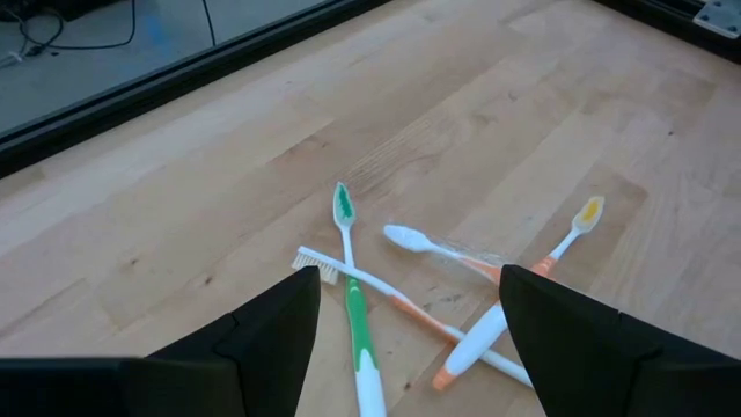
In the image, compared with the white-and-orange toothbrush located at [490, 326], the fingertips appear higher.
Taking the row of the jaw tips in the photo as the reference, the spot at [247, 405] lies below it.
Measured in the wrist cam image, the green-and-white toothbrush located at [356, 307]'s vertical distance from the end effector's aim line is 0.078m down.
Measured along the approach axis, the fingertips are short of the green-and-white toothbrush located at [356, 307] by 0.100m.
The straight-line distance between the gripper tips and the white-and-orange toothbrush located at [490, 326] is 0.137m.
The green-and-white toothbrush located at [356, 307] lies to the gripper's left.
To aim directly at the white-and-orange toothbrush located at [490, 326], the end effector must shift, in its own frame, down.
